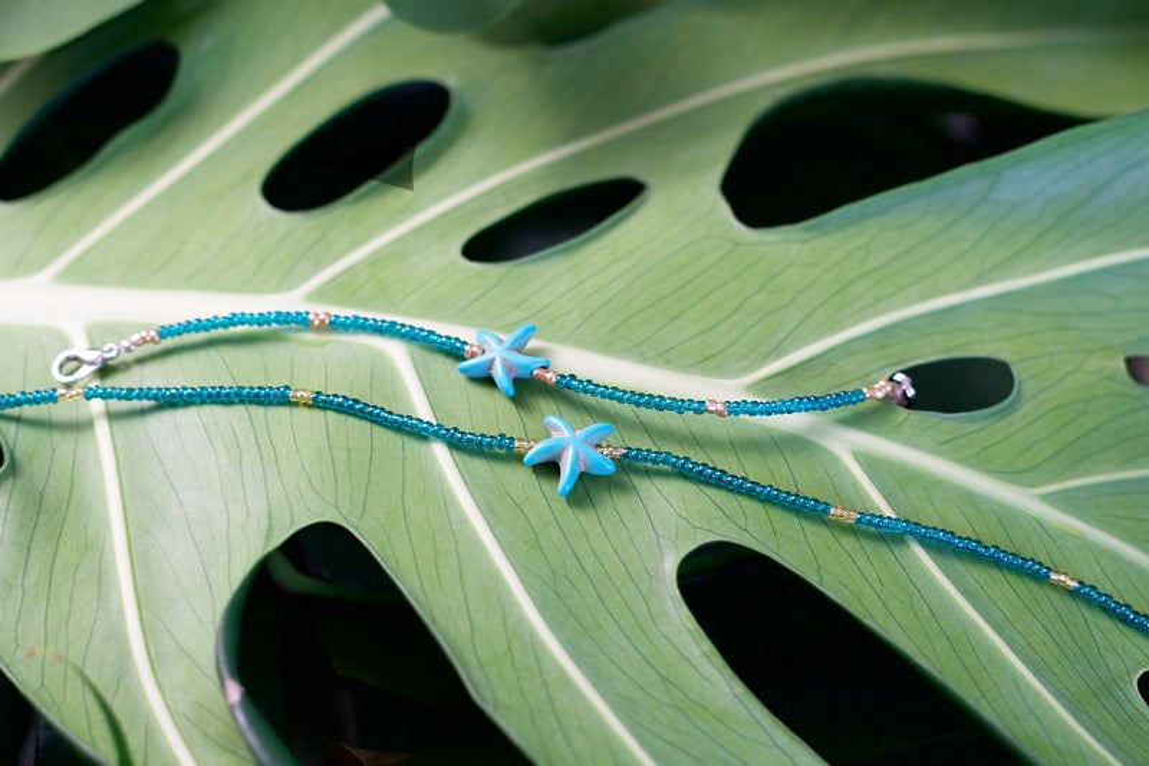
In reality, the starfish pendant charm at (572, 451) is 1.6 centimeters wide.
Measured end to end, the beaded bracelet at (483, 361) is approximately 17.1 centimeters.
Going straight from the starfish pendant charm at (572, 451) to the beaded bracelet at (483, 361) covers 2.7 centimeters.
